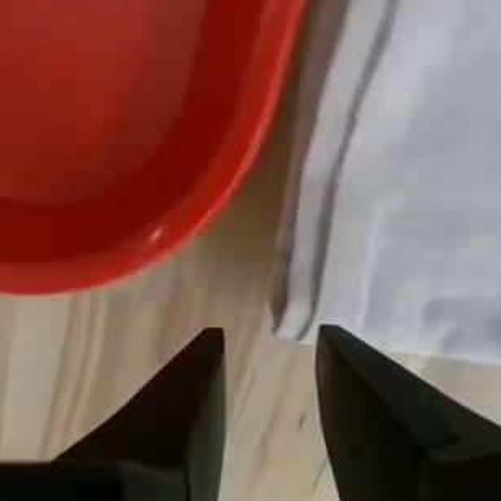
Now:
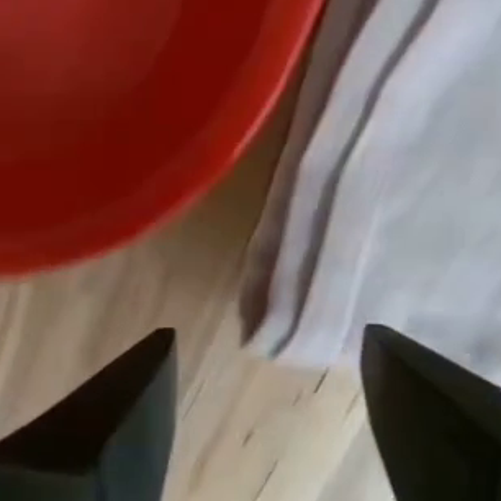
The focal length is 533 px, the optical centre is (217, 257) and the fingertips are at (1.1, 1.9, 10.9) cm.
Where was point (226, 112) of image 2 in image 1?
[228, 146]
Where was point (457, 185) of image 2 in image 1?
[450, 179]
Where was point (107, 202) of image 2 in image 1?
[149, 223]
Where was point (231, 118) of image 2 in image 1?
[230, 155]
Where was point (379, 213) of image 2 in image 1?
[378, 211]
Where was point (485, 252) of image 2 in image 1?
[490, 239]
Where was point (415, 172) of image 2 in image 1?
[404, 172]
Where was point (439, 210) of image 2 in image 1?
[435, 203]
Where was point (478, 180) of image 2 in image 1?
[467, 173]
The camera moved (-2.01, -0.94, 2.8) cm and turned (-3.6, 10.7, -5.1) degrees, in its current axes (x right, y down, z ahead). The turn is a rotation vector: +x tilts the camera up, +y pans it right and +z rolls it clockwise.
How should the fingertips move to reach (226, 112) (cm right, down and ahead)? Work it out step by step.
Match in image 1: (228, 146)
Lens distortion: small
With the camera's turn undone = (228, 146) rotated by (3.6, -10.7, 5.1) degrees = (139, 106)
Parallax in x = 139 - 226 = -87 px
Pixels from centre = 139 - 217 = -78 px
Depth = (focal length * move right - pixels from centre * move ahead) / parallax = (533 * (-2.01) - (-78) * 2.8) / (-87) = (-1071.33 - (-218.4)) / (-87) = -852.93 / (-87) = 9.8 cm
Right of the camera = (x - centre x) * depth / focal length = (226 - 217) * 9.8 / 533 = 0.2 cm
Down from the camera = (y - centre y) * depth / focal length = (112 - 257) * 9.8 / 533 = -2.7 cm
Offset = (right, down, depth) - fingertips = (0.2, -2.7, 9.8) - (1.1, 1.9, 10.9) = (-0.9, -4.6, -1.1) cm
Is that point where the fingertips would close? no
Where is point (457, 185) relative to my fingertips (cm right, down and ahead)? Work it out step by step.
Match in image 1: (450, 179)
Lens distortion: small
With the camera's turn undone = (450, 179) rotated by (3.6, -10.7, 5.1) degrees = (348, 166)
Parallax in x = 348 - 457 = -109 px
Pixels from centre = 348 - 217 = 131 px
Depth = (focal length * move right - pixels from centre * move ahead) / parallax = (533 * (-2.01) - 131 * 2.8) / (-109) = (-1071.33 - 366.8) / (-109) = -1438.13 / (-109) = 13.2 cm
Right of the camera = (x - centre x) * depth / focal length = (457 - 217) * 13.2 / 533 = 5.9 cm
Down from the camera = (y - centre y) * depth / focal length = (185 - 257) * 13.2 / 533 = -1.8 cm
Offset = (right, down, depth) - fingertips = (5.9, -1.8, 13.2) - (1.1, 1.9, 10.9) = (4.8, -3.7, 2.3) cm
Is that point where the fingertips would close? no
